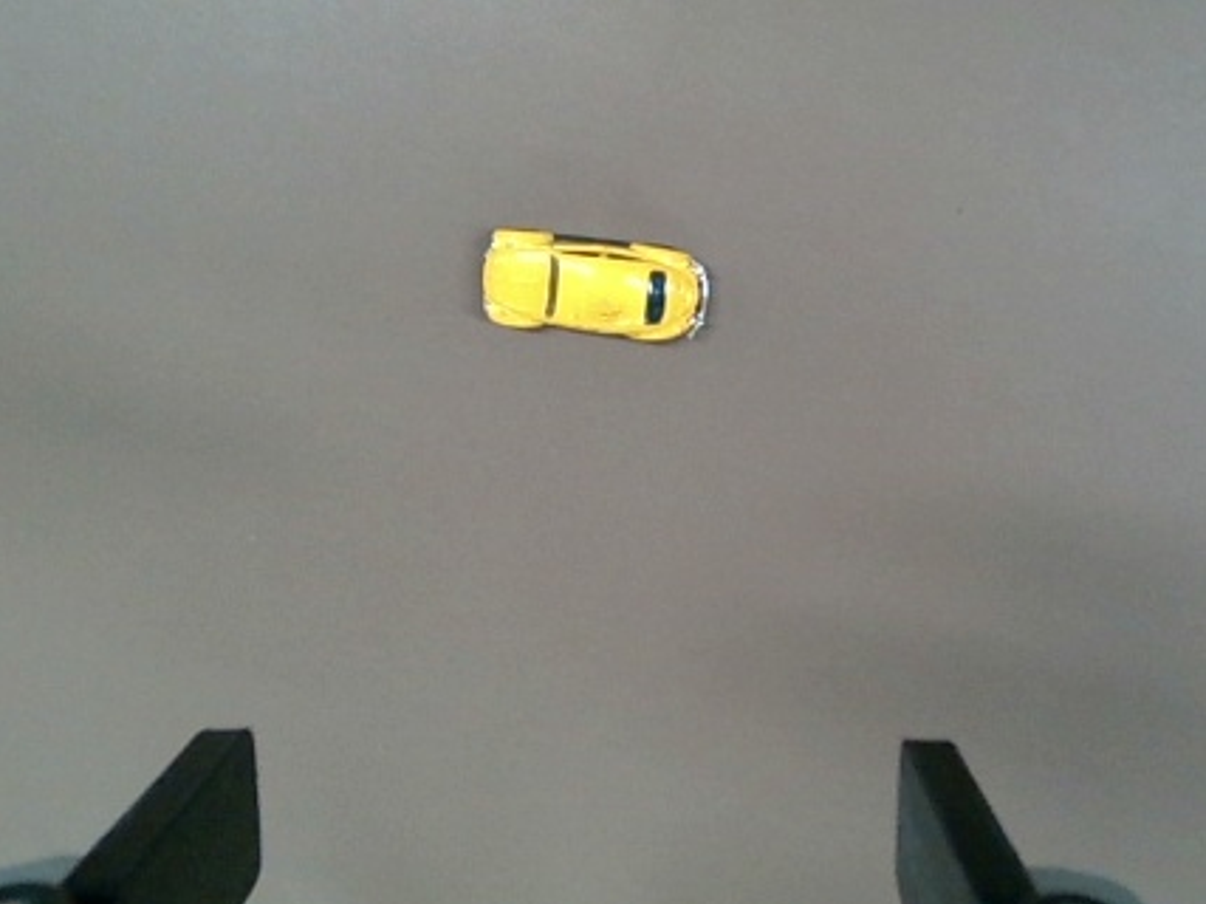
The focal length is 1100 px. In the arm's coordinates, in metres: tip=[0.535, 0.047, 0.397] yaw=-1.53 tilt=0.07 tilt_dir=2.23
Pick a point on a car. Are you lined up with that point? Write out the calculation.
Car: pixel (600, 286)
Going straight down, the gripper lands at: (672, 359)
Error right in the image ≈ -0.033 m
Error up in the image ≈ 0.040 m
Image right, in the arm's axes = (cos(yaw), sin(yaw)) = (cos(-1.53), sin(-1.53)) = (0.041, -0.999)
Image up, in the arm's axes = (-sin(yaw), cos(yaw)) = (0.999, 0.041)
Move = error right × image right + error up × image up = -0.033 × (0.041, -0.999) + 0.040 × (0.999, 0.041) = (0.039, 0.035) m
Target = tip + move = (0.535, 0.047) + (0.039, 0.035) = (0.574, 0.082) m
Length of the move = √(0.039² + 0.035²) = 0.052 m
Lined up (within 0.02 m)? 0.052 ≥ 0.02, so no
